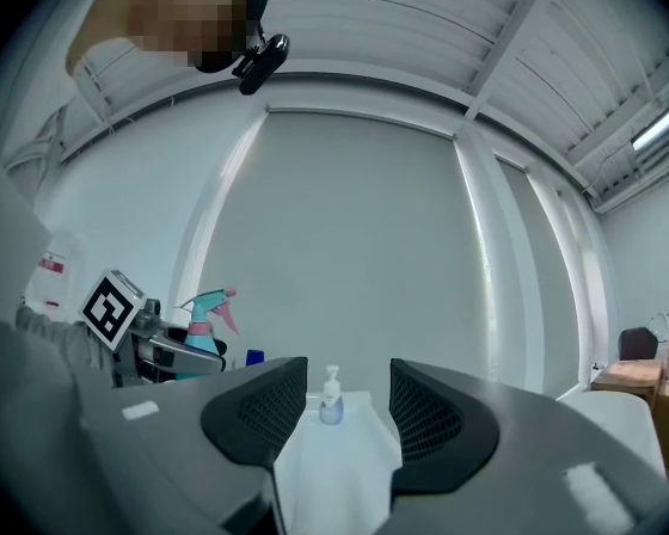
> Is there a spray bottle in view? Return a boolean.
true
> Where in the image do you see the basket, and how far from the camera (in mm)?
basket not visible
